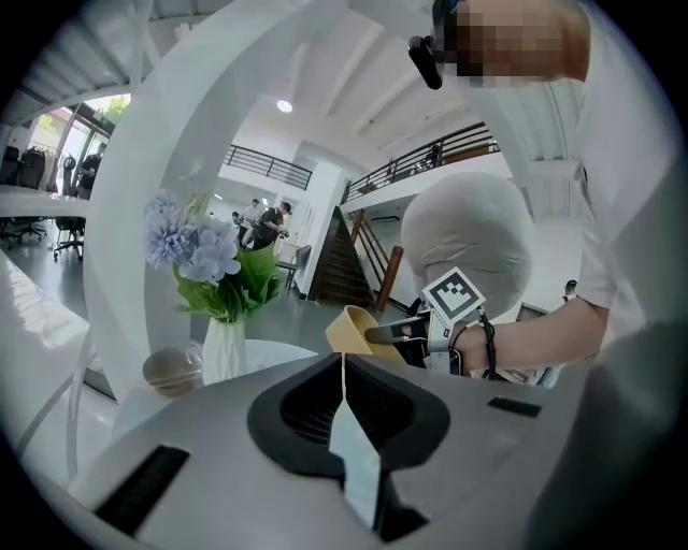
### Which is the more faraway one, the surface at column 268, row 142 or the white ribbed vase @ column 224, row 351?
surface at column 268, row 142

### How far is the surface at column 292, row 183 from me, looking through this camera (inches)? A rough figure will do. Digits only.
188

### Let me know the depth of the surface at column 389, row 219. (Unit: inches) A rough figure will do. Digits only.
172

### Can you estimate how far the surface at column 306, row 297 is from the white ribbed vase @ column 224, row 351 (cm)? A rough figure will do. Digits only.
223

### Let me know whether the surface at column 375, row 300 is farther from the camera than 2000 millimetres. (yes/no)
yes

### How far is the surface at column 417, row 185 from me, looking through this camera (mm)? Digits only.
2651

